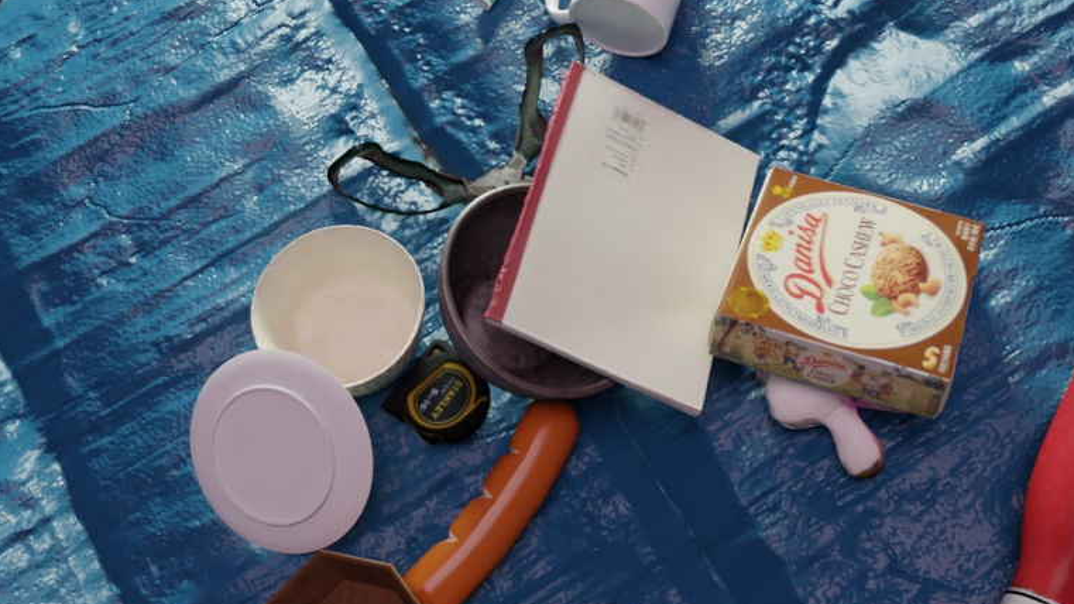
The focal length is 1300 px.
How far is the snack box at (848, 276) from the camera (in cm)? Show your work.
Opposite edges: (732, 267), (963, 330)
True size parallel to the image plane ≈ 15.2 cm
Size in pixels = √((963 - 732)² + (330 - 267)²) = 239 px
Distance = focal length · true size / size in pixels = 1300 · 15.2 / 239 = 82.7 cm
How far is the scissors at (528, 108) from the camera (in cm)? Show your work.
Opposite edges: (338, 193), (585, 42)
True size parallel to the image plane ≈ 20.6 cm
Size in pixels = √((585 - 338)² + (193 - 42)²) = 289 px
Distance = focal length · true size / size in pixels = 1300 · 20.6 / 289 = 92.7 cm
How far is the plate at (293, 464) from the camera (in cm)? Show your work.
Opposite edges: (282, 350), (282, 554)
True size parallel to the image plane ≈ 13.0 cm
Size in pixels = 554 - 350 = 204 px
Distance = focal length · true size / size in pixels = 1300 · 13.0 / 204 = 82.8 cm
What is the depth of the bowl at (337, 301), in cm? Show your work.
Opposite edges: (250, 311), (424, 311)
True size parallel to the image plane ≈ 11.6 cm
Size in pixels = 424 - 250 = 174 px
Distance = focal length · true size / size in pixels = 1300 · 11.6 / 174 = 86.7 cm
